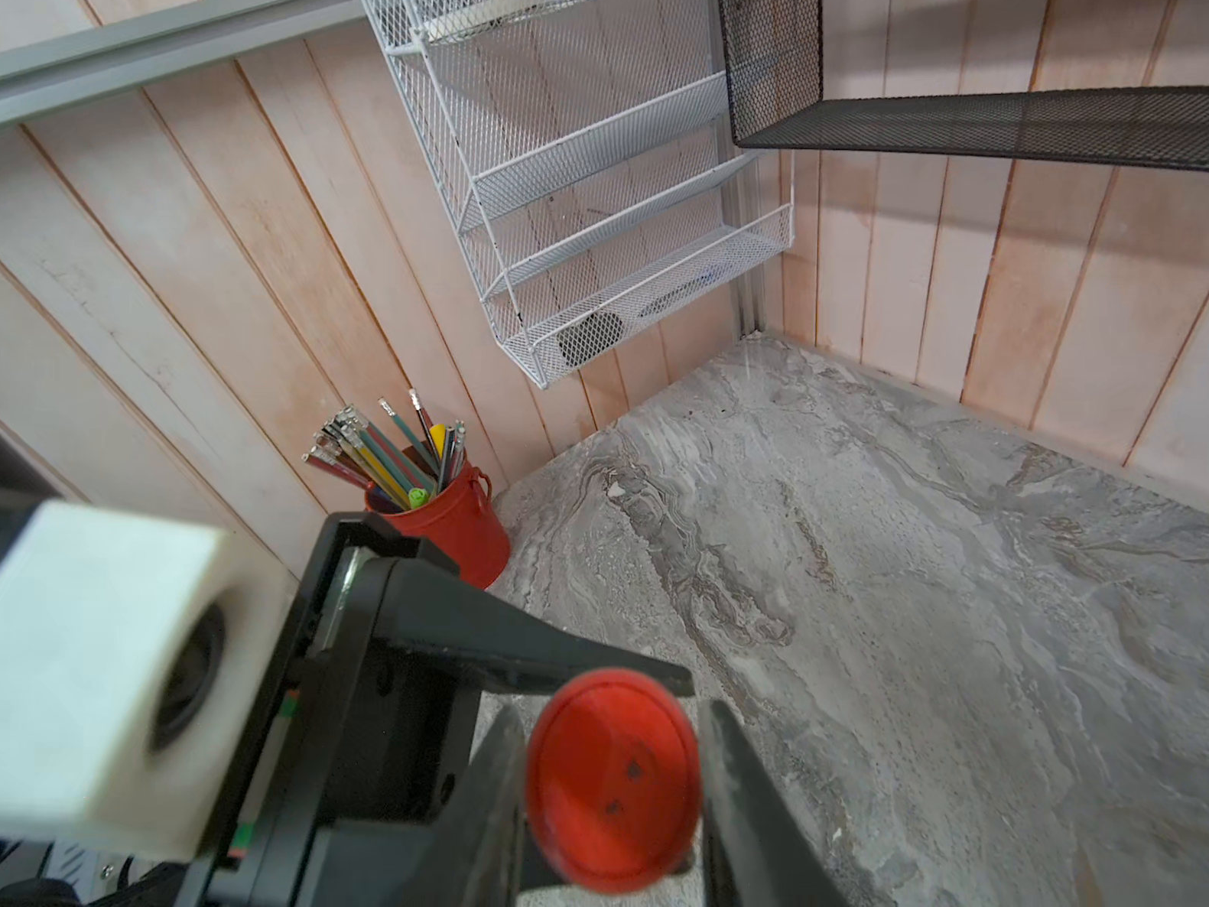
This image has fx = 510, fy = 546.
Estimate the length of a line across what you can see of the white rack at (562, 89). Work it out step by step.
Physical size ≈ 27.4 cm
Edge pixels: (440, 193), (724, 80)
Size in the image = √((724 − 440)² + (193 − 80)²) = 306 px
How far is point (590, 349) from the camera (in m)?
0.502
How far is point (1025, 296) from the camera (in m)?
0.450
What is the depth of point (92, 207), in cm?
39.0
